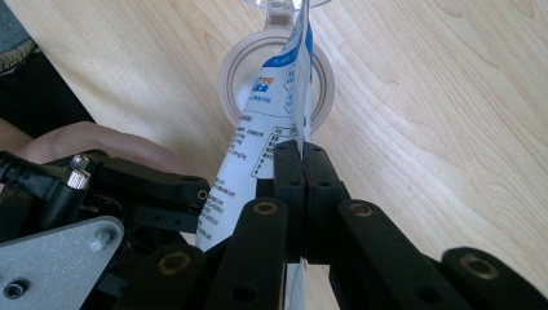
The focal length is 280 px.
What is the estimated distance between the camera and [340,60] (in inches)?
11.15

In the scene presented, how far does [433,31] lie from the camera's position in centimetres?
28.6

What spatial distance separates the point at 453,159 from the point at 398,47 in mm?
129

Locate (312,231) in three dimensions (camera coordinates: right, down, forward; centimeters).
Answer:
(1.1, 2.3, 8.3)

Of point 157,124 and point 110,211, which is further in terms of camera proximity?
point 157,124

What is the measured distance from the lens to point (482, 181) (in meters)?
0.29

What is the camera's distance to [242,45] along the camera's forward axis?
7.33 inches

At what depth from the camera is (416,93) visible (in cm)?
28.6

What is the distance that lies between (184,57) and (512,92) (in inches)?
13.33

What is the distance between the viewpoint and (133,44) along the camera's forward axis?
0.28 m

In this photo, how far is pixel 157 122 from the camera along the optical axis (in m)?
0.28

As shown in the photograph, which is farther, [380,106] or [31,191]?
[380,106]

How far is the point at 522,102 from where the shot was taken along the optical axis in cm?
29.0

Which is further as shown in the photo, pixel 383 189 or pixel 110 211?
pixel 383 189

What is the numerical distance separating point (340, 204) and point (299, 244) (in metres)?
0.02

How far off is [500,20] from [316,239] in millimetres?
344

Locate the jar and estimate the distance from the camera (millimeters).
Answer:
(247, 65), 192 millimeters

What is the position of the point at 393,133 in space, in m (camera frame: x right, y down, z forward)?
(0.122, -0.022, 0.286)
